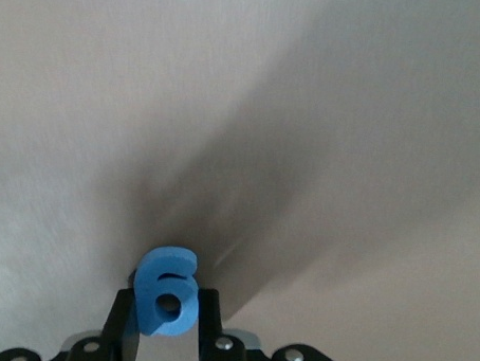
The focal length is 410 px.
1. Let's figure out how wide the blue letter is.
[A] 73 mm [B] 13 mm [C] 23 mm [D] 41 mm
C
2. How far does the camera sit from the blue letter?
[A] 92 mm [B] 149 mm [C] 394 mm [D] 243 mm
B
